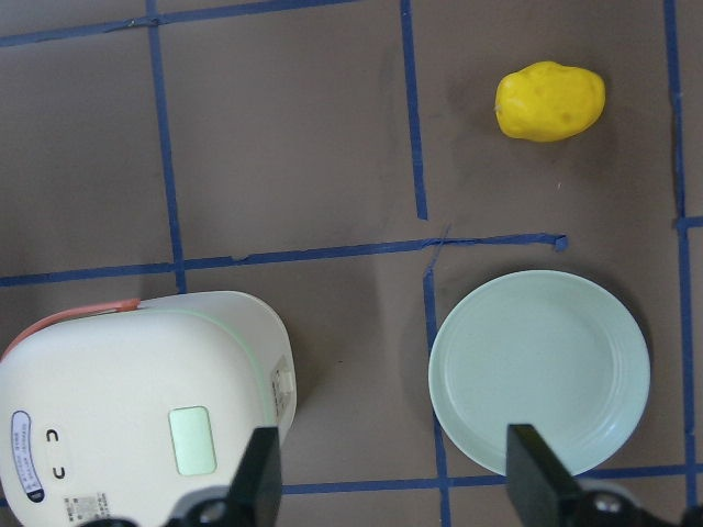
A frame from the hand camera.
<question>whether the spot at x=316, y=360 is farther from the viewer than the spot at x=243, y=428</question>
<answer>Yep.</answer>
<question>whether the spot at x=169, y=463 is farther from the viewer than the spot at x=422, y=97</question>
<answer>Nope.</answer>
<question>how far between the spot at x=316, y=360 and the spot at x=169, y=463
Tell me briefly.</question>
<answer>It comes to 19.8 cm.</answer>
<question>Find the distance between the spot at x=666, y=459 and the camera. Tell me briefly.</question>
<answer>Roughly 48.8 cm from the viewpoint.</answer>
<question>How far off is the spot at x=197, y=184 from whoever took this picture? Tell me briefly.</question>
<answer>Roughly 49.9 cm.</answer>
